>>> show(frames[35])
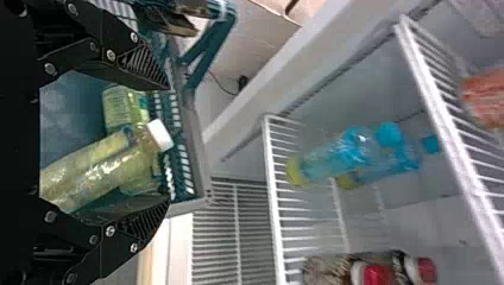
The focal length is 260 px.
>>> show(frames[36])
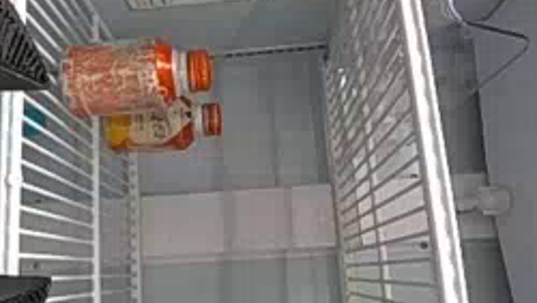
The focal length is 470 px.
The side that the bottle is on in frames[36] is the left.
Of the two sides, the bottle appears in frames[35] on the right.
